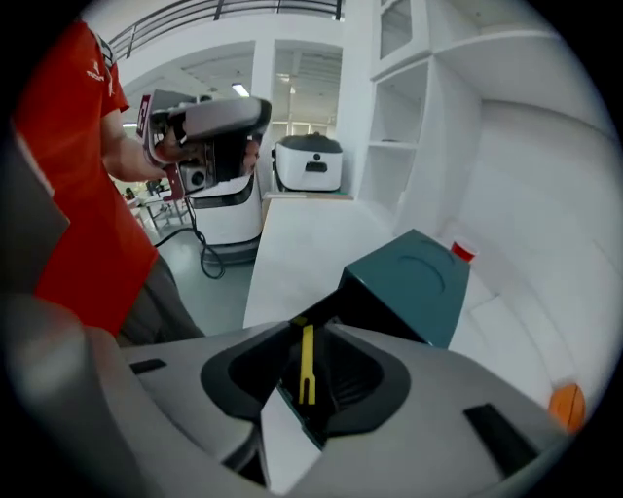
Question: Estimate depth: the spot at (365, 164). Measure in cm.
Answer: 49.1 centimetres

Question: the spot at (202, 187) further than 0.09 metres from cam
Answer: Yes

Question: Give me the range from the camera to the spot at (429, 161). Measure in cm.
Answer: 26.9 centimetres

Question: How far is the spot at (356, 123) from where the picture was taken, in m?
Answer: 0.944 metres

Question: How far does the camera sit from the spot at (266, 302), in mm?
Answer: 201 millimetres

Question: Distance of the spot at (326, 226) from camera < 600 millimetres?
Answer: Yes

